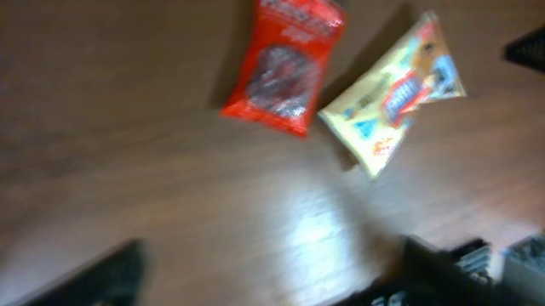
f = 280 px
the spot at pixel (281,186) camera distance = 38 cm.
the spot at pixel (218,234) distance from lens = 36 cm.
the spot at pixel (180,80) depth from viewpoint = 30 cm.
the spot at pixel (194,277) or the spot at pixel (101,127) in front = The spot at pixel (101,127).
the spot at pixel (184,168) depth = 32 cm.
range the spot at pixel (180,80) to the spot at pixel (281,186) = 19 cm.
lens-to-spot at pixel (155,123) distance = 30 cm.
